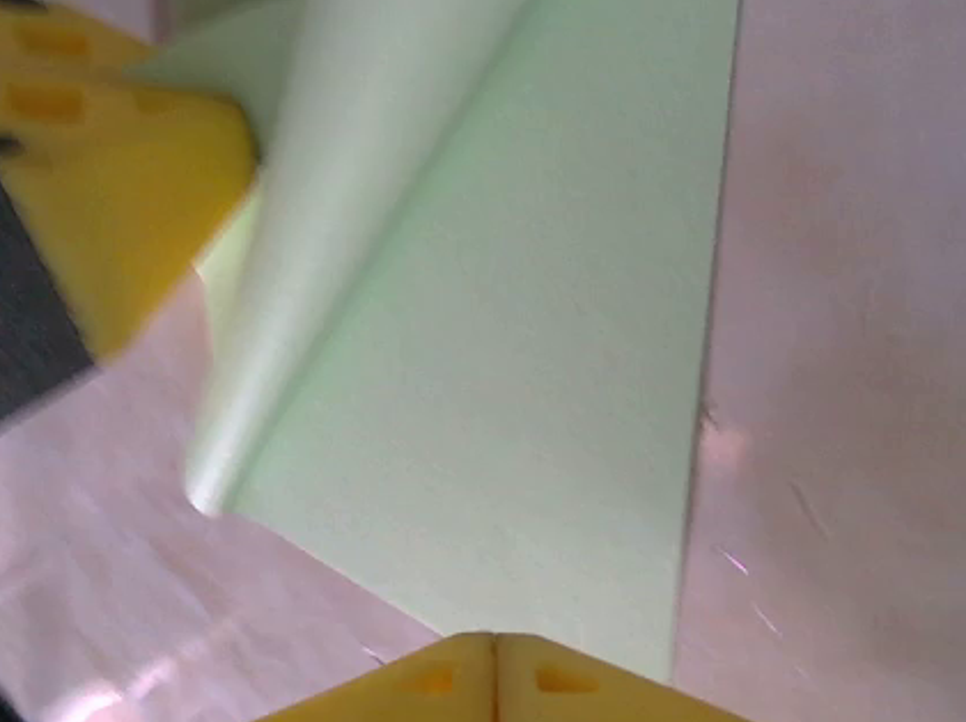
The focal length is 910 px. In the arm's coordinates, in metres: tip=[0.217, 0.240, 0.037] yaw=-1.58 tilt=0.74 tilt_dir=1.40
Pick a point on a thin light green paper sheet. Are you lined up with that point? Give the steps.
Thin light green paper sheet: at (476, 438)
Spot straight below the gripper: (646, 563)
Gap right in the image ~ -0.028 m
Gap up in the image ~ 0.008 m
Image right, in the arm's axes = (cos(yaw), sin(yaw)) = (cos(-1.58), sin(-1.58)) = (-0.009, -1.000)
Image up, in the arm's axes = (-sin(yaw), cos(yaw)) = (1.000, -0.009)
Move = gap right * image right + gap up * image up = -0.028 * (-0.009, -1.000) + 0.008 * (1.000, -0.009) = (0.008, 0.028) m
New position = tip + move = (0.217, 0.240) + (0.008, 0.028) = (0.225, 0.268) m
Length of the move = sqrt(0.008**2 + 0.028**2) = 0.029 m
Lined up (within 0.02 m)? 0.029 >= 0.02, so no
